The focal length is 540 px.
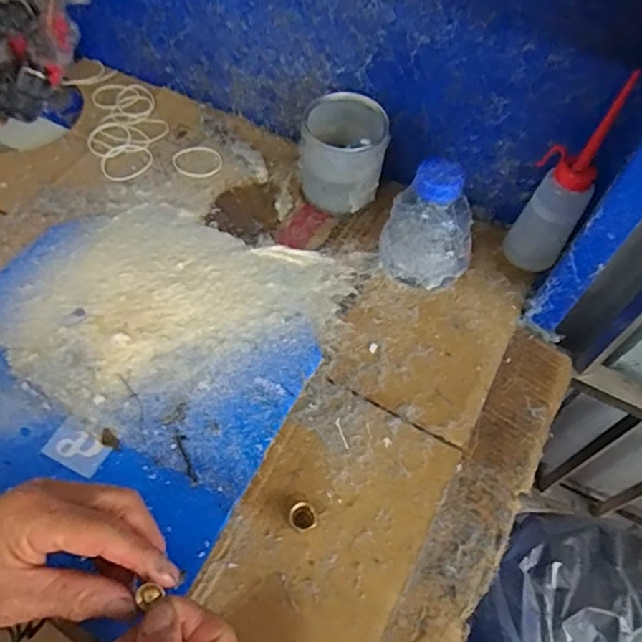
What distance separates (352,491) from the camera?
1.342 feet

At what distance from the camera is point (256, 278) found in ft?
1.66

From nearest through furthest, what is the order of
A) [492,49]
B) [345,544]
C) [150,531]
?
1. [150,531]
2. [345,544]
3. [492,49]

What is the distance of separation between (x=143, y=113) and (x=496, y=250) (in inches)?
16.71

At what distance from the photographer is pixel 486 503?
0.42 meters

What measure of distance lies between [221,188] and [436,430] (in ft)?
1.09

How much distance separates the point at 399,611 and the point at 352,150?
0.37 metres

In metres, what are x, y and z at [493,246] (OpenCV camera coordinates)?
(0.173, -0.075, 0.545)

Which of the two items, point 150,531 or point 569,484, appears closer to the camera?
point 150,531

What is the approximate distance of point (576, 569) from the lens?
566 millimetres

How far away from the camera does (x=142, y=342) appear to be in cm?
45.8

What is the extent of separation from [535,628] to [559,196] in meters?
0.42

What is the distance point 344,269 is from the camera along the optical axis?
52.3 centimetres

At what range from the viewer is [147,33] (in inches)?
23.58

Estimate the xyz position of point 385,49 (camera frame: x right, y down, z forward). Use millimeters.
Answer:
(58, -243, 487)

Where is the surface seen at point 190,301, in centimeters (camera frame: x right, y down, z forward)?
(-11.5, -1.7, 48.1)

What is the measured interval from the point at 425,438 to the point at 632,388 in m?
0.42

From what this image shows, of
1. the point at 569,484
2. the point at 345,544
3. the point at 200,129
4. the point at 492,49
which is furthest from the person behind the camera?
the point at 569,484

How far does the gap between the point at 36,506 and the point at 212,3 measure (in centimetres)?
48.1

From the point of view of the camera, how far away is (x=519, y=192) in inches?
20.83

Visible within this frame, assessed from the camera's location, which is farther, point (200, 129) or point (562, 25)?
point (200, 129)

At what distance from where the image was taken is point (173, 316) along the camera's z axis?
0.47 metres
